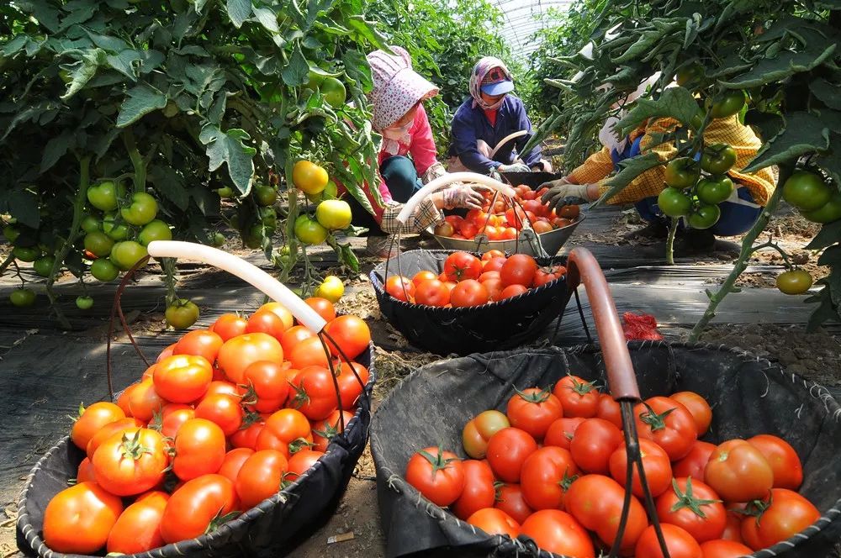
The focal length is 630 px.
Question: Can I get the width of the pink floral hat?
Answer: Just about 0.27 m.

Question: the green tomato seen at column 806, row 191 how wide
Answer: Close to 0.08 m.

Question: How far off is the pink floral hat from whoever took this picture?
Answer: Roughly 2.06 m.

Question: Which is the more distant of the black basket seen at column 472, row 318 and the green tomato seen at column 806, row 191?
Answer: It would be the black basket.

